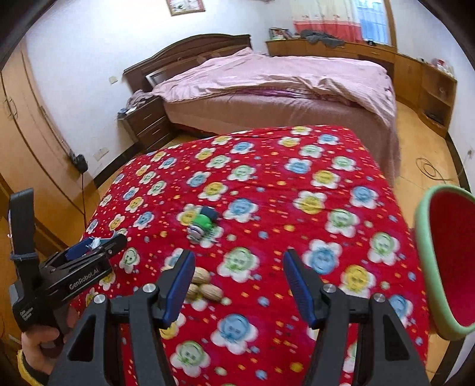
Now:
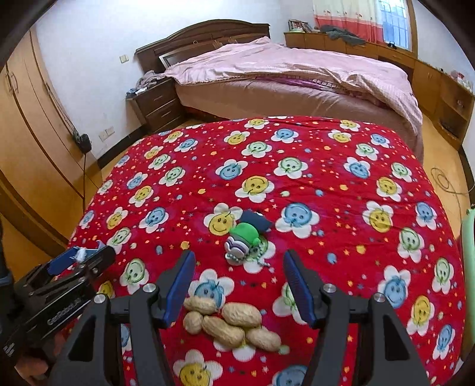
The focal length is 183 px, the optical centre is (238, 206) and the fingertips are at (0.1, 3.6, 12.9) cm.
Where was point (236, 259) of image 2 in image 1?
[195, 239]
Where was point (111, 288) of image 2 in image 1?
[112, 273]
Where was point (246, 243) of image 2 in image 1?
[201, 227]
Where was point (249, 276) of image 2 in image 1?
[204, 250]
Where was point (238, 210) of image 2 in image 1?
[199, 207]
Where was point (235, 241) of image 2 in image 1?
[193, 226]
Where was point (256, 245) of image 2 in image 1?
[208, 228]
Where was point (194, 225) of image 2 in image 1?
[170, 220]
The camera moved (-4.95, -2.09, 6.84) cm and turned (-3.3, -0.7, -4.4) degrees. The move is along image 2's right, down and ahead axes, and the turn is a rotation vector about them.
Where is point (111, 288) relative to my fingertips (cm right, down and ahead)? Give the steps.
Same point in image 1: (112, 273)
Lens distortion: too large to triangulate
Depth by eye ≈ 15.3 cm
Right of the camera ≈ -14.3 cm
Down from the camera ≈ 9.2 cm
From the fingertips = (right, down, depth) - fingertips = (-14.3, 9.2, 15.3) - (0.1, 3.6, 12.9) = (-14.4, 5.6, 2.4) cm
Between the fingers? no
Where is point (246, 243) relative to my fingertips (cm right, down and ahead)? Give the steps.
Same point in image 1: (201, 227)
Lens distortion: small
Without the rotation = (201, 227) rotated by (3.3, 0.7, 4.4) degrees = (202, 214)
Shift in x = 202 - 246 = -44 px
Pixels from centre = 202 - 238 = -36 px
Depth = (focal length * move right - pixels from centre * move ahead) / shift = (183 * (-4.95) - (-36) * 6.84) / (-44) = (-905.85 - (-246.24)) / (-44) = -659.61 / (-44) = 15.0 cm
Right of the camera = (x - centre x) * depth / focal length = (246 - 238) * 15.0 / 183 = 0.7 cm
Down from the camera = (y - centre y) * depth / focal length = (243 - 206) * 15.0 / 183 = 3.0 cm
From the fingertips = (right, down, depth) - fingertips = (0.7, 3.0, 15.0) - (0.1, 3.6, 12.9) = (0.6, -0.6, 2.1) cm
Between the fingers? no
